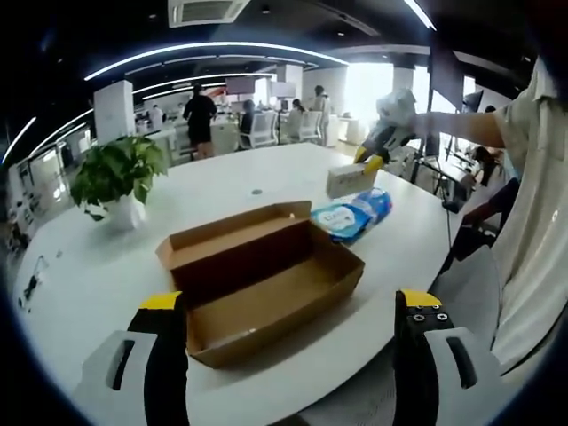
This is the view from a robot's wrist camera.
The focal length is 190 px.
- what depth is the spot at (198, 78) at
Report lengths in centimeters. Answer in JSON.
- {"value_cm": 463.0}
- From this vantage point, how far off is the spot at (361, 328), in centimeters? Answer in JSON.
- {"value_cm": 26.4}
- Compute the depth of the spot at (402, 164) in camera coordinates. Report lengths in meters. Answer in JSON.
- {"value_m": 2.393}
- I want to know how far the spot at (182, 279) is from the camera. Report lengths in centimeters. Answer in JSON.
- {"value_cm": 26.9}
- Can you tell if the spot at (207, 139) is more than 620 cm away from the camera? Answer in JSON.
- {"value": false}
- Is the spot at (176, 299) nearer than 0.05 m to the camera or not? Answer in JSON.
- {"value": false}
